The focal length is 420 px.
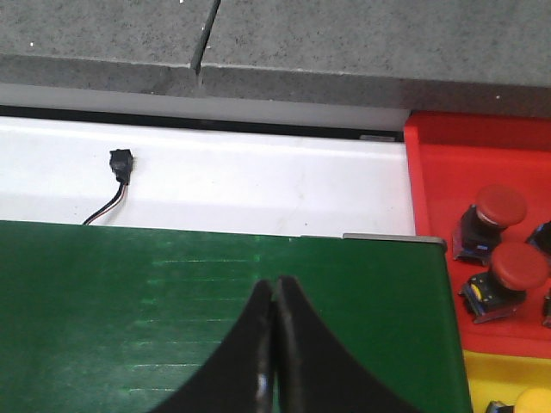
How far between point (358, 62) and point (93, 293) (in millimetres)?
305

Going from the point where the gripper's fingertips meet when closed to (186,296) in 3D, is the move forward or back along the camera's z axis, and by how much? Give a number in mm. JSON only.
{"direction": "forward", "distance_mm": 181}

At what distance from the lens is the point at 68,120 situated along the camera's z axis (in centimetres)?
49.8

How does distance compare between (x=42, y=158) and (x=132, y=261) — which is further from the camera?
(x=42, y=158)

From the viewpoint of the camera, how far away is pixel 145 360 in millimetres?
273

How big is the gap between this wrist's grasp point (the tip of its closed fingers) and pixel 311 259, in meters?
0.198

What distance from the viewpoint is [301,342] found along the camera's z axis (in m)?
0.080

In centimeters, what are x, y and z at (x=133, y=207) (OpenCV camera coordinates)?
(-13.9, 1.1, 42.4)

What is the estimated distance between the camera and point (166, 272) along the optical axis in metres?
0.308

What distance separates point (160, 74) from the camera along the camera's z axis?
417 millimetres

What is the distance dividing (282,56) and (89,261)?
0.834 feet

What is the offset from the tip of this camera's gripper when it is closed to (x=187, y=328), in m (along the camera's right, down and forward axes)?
(-0.060, 0.056, 0.168)

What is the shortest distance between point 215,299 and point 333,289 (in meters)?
0.083

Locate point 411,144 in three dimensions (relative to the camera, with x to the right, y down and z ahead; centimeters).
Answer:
(14.0, -5.2, 43.0)

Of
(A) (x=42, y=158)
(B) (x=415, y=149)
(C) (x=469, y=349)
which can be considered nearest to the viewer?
(C) (x=469, y=349)

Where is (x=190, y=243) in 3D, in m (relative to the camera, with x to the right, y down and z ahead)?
(-0.062, 0.036, 0.320)

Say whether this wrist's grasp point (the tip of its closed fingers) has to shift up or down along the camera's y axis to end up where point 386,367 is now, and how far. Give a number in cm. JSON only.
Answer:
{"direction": "down", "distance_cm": 7.6}

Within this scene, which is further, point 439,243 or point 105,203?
point 105,203

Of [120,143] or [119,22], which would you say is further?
[120,143]

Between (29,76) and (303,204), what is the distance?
310 mm

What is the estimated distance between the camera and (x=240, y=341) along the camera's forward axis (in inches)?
3.19

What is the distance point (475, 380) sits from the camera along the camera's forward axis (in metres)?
0.322

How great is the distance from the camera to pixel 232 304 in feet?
0.964

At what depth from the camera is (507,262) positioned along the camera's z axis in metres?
0.299

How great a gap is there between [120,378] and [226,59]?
28.8 centimetres

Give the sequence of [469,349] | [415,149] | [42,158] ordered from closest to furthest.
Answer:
[469,349]
[415,149]
[42,158]

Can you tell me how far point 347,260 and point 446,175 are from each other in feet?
0.631
